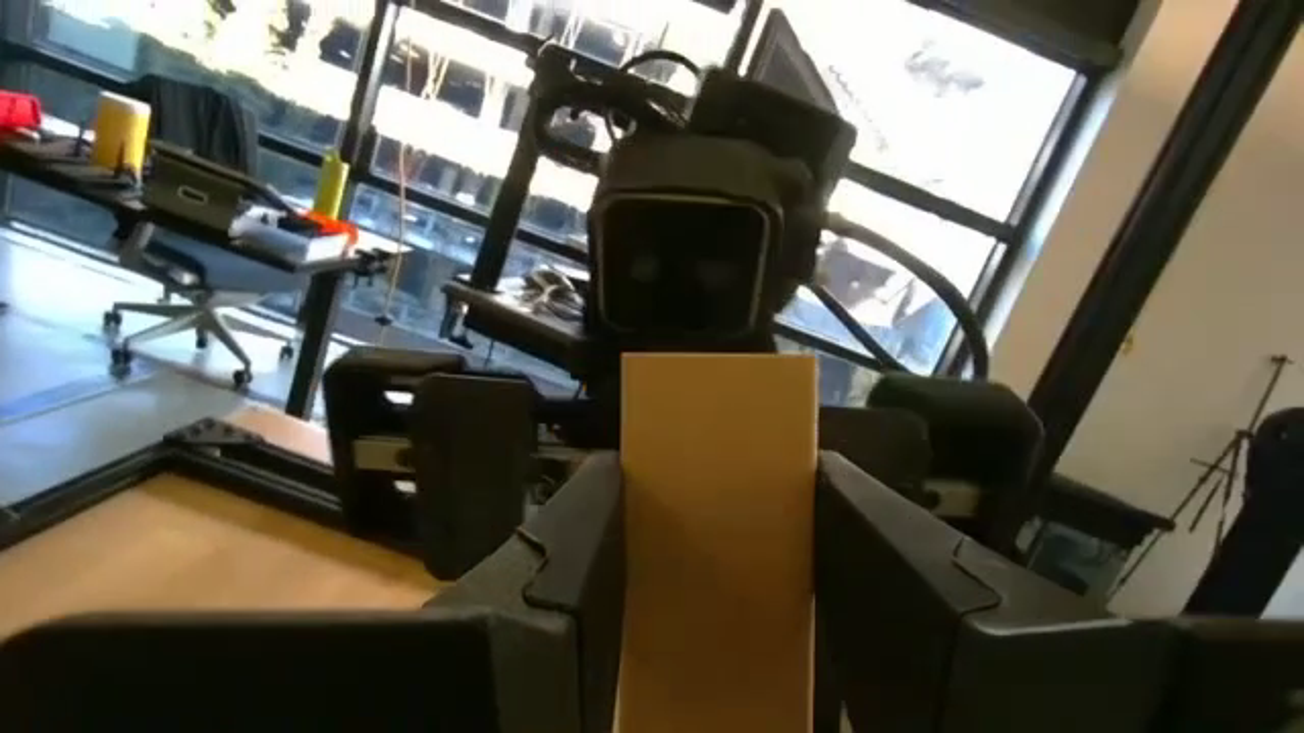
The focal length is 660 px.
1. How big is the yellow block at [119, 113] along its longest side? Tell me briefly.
The span of the yellow block at [119, 113] along its longest direction is 0.21 metres.
